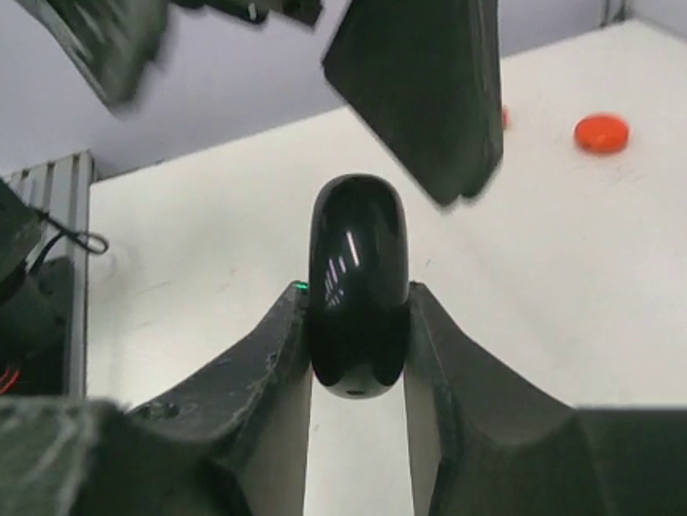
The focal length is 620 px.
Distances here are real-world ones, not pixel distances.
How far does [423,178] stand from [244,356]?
58 millimetres

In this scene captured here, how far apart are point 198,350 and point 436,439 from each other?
0.406 metres

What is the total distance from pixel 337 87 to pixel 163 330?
14.58 inches

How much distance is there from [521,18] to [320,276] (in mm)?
805

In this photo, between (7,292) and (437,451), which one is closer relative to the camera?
(437,451)

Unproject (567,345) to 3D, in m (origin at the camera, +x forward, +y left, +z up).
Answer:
(0.409, -0.149, -0.058)

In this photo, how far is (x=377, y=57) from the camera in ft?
0.490

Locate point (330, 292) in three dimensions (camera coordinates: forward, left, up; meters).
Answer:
(0.120, 0.003, -0.006)

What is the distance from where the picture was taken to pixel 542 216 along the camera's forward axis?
1.676 feet

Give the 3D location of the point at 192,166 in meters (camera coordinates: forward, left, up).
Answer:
(0.674, 0.165, 0.100)

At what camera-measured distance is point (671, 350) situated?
0.391m

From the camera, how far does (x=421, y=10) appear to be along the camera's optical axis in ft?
0.452

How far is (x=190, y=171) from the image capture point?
665 millimetres

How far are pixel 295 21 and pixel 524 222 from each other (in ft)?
1.228

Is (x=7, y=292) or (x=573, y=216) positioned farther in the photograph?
(x=573, y=216)

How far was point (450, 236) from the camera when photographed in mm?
512

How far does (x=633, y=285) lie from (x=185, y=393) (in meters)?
0.422

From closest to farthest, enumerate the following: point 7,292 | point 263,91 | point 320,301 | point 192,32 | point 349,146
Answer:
point 320,301
point 7,292
point 349,146
point 192,32
point 263,91

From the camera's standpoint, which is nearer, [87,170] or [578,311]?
[578,311]

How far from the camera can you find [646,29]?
0.743 metres

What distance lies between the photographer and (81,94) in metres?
0.707

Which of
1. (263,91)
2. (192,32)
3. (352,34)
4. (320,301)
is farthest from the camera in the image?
(263,91)

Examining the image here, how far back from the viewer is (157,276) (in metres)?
0.541
